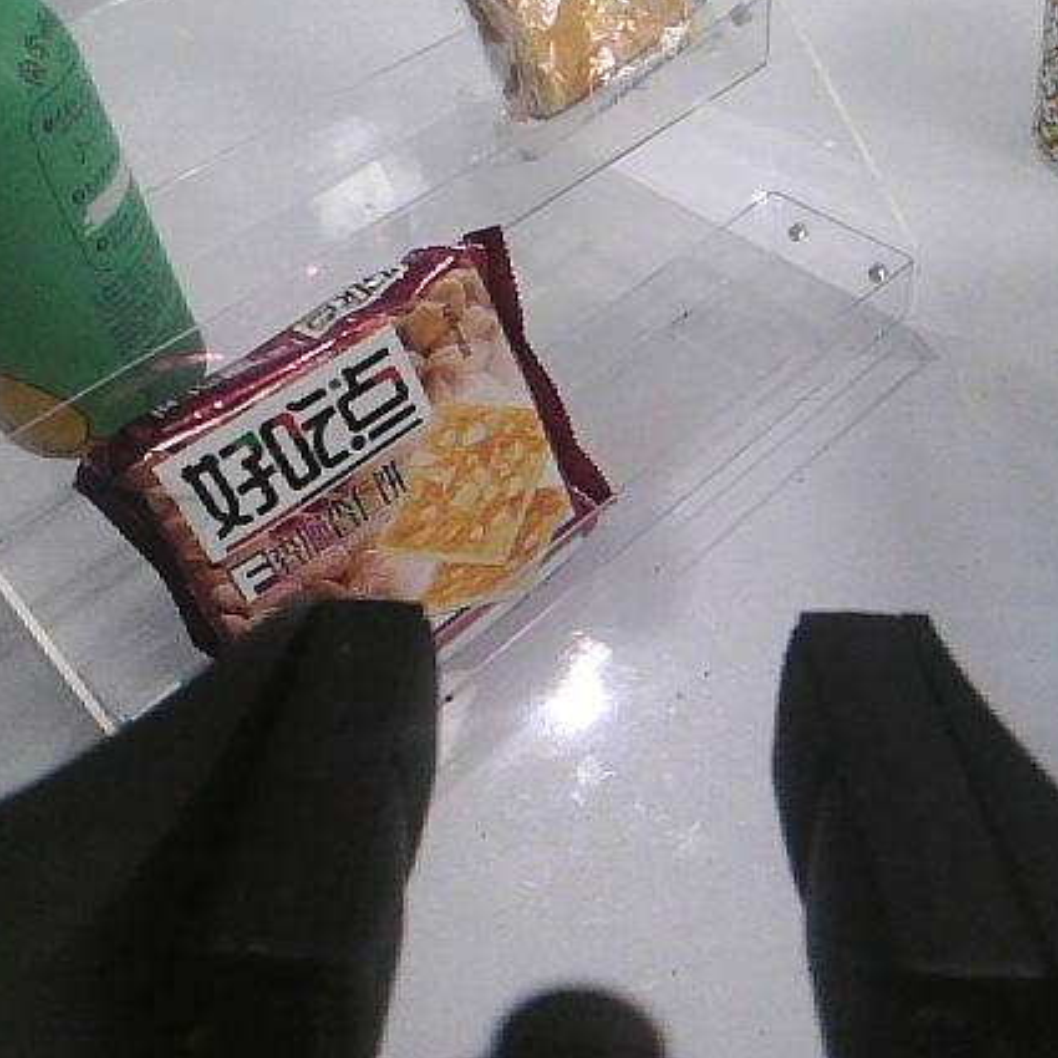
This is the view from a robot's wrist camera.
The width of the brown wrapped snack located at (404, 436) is 13.4 cm.
